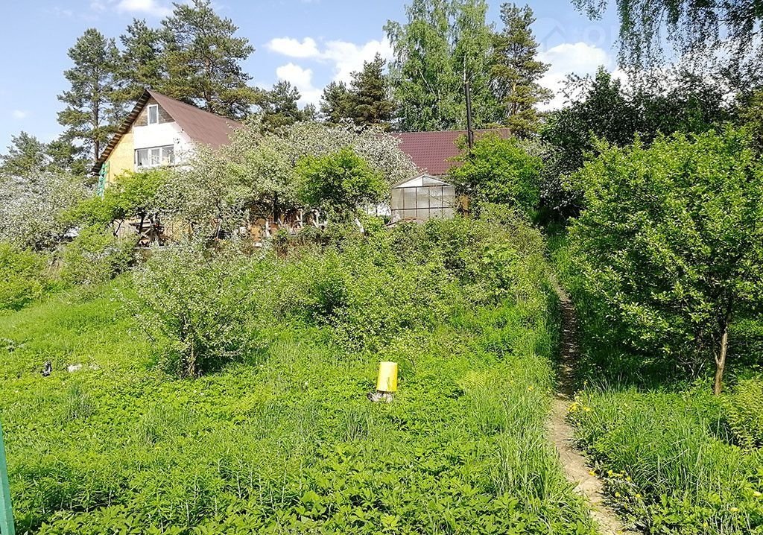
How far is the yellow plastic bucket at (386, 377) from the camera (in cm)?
587.1
